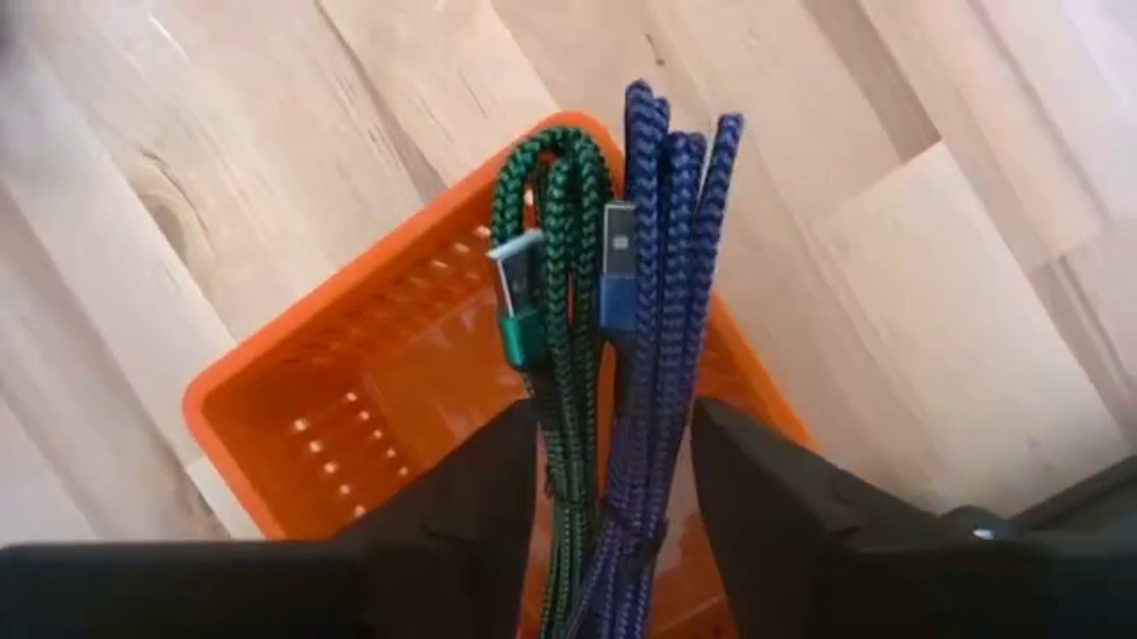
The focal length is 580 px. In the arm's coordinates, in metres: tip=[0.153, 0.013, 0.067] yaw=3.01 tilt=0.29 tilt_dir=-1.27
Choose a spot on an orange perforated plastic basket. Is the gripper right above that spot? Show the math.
Orange perforated plastic basket: at (365, 382)
Where the gripper would land: (620, 419)
Error right in the image ~ -0.086 m
Error up in the image ~ -0.009 m, after correcting for the viewing angle (in raw pixels, the point is above the landing spot)
Image right, in the arm's axes = (cos(yaw), sin(yaw)) = (cos(3.01), sin(3.01)) = (-0.991, 0.131)
Image up, in the arm's axes = (-sin(yaw), cos(yaw)) = (-0.131, -0.991)
Move = error right * image right + error up * image up = -0.086 * (-0.991, 0.131) + (-0.009) * (-0.131, -0.991) = (0.086, -0.002) m
Goal = tip + move = (0.153, 0.013) + (0.086, -0.002) = (0.239, 0.011) m
Length of the move = sqrt(0.086**2 + (-0.002)**2) = 0.086 m
Lined up (within 0.02 m)? 0.086 >= 0.02, so no
